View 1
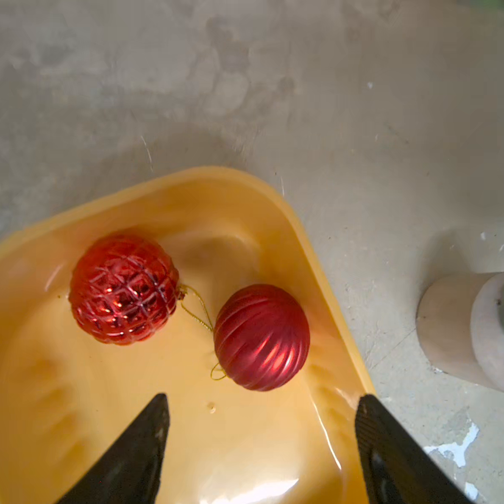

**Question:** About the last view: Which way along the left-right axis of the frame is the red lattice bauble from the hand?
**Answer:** left

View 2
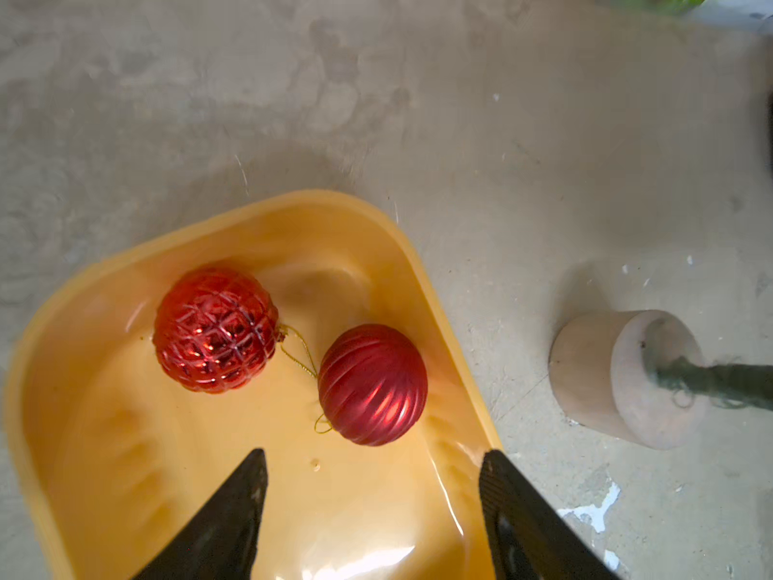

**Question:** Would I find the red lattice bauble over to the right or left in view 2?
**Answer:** left

